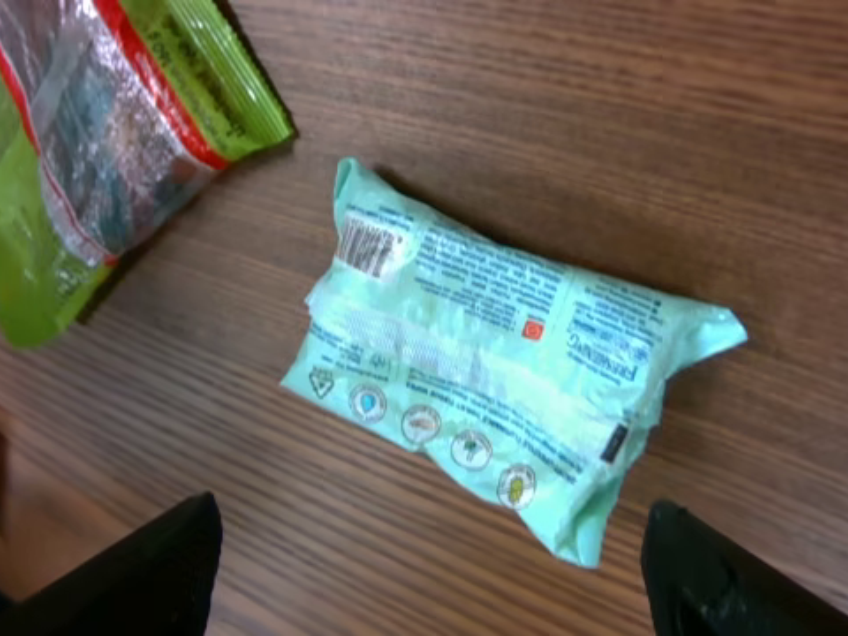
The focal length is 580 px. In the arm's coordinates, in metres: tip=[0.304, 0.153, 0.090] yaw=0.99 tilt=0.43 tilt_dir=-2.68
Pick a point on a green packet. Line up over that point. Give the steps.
Green packet: pixel (493, 354)
Going straight down, the gripper lands at: (529, 386)
Offset right in the picture: about -0.011 m
Offset up in the picture: about 0.008 m
Picture right, in the arm's axes = (cos(yaw), sin(yaw)) = (cos(0.99), sin(0.99)) = (0.549, 0.836)
Picture up, in the arm's axes = (-sin(yaw), cos(yaw)) = (-0.836, 0.549)
Move = offset right * picture right + offset up * picture up = -0.011 * (0.549, 0.836) + 0.008 * (-0.836, 0.549) = (-0.013, -0.005) m
Target = tip + move = (0.304, 0.153) + (-0.013, -0.005) = (0.291, 0.148) m
Length of the move = sqrt((-0.013)^2 + (-0.005)^2) = 0.014 m
Already lined up (within 0.02 m)? 0.014 < 0.02, so yes
